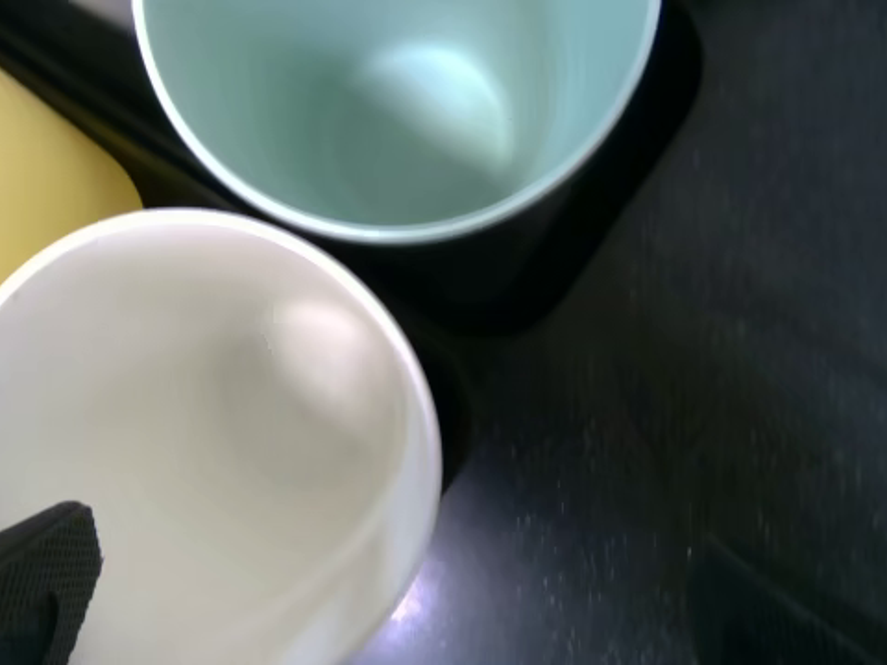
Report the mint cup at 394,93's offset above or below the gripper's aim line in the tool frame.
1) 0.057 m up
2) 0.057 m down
1)
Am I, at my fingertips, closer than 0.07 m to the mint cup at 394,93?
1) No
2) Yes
1)
